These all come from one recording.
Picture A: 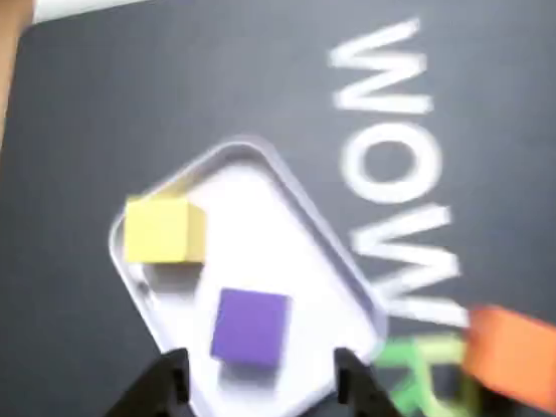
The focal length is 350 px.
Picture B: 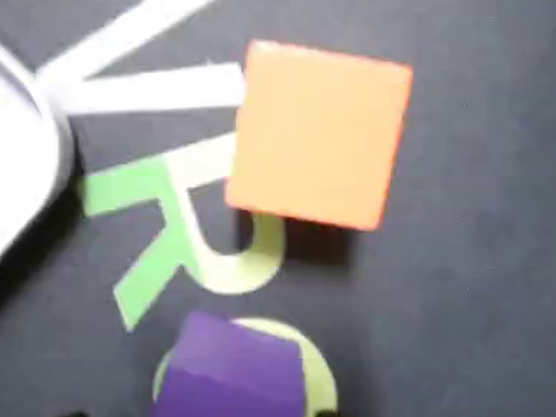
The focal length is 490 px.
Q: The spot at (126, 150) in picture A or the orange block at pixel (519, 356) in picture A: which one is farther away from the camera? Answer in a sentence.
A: The spot at (126, 150) in picture A is deeper.
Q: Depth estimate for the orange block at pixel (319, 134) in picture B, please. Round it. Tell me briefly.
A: Roughly 8 cm from the viewpoint.
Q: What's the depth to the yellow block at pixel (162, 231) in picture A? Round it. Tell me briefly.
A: Somewhere near 15 cm.
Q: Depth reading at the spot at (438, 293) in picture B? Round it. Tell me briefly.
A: 11 cm from the camera.
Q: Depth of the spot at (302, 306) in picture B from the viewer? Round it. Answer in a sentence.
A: I'd estimate 11 cm.
